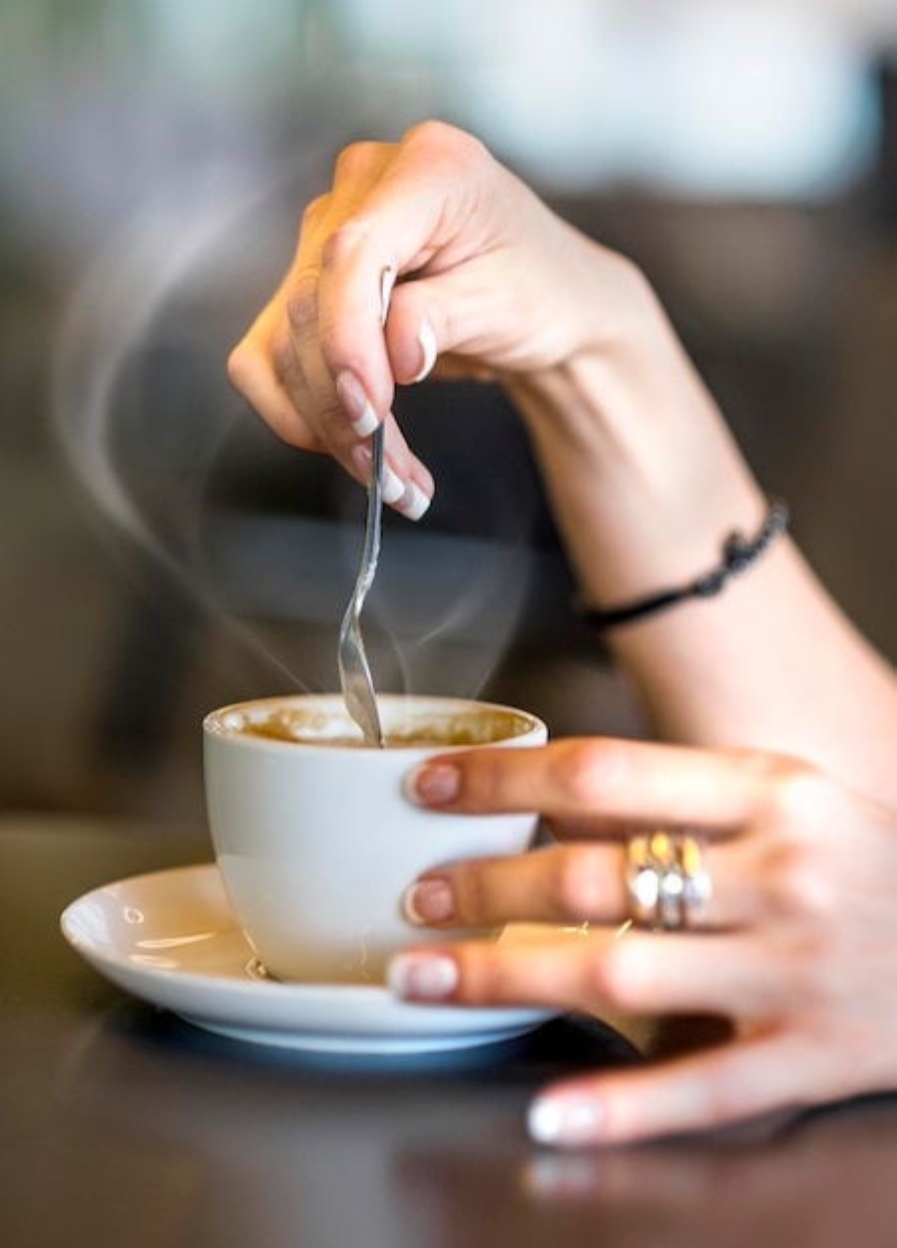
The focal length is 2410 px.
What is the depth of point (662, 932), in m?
0.532
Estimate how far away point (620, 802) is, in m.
0.536
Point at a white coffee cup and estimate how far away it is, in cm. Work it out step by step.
Location: (343, 822)
Endpoints: (236, 910), (503, 706)
Size in the image = √((503 - 236)² + (910 - 706)²) = 336 px
Physical size ≈ 7.6 cm
Distance from the camera = focal length · physical size / size in the image = 2410 · 7.6 / 336 = 54.5 cm
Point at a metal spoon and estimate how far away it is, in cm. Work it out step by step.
Location: (353, 611)
Endpoints: (365, 738), (381, 423)
Size in the image = √((381 - 365)² + (738 - 423)²) = 315 px
Physical size ≈ 7.8 cm
Distance from the camera = focal length · physical size / size in the image = 2410 · 7.8 / 315 = 59.7 cm
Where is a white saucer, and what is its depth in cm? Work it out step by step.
Location: (228, 979)
Endpoints: (64, 912), (515, 1035)
Size in the image = √((515 - 64)² + (1035 - 912)²) = 467 px
Physical size ≈ 10.4 cm
Distance from the camera = focal length · physical size / size in the image = 2410 · 10.4 / 467 = 53.7 cm
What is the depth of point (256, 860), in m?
0.555
